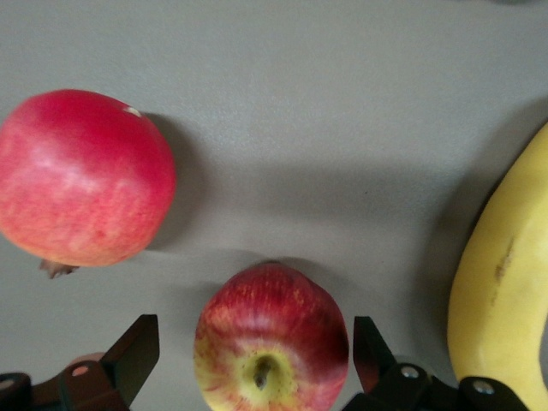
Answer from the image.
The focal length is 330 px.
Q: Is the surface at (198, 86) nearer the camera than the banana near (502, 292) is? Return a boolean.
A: false
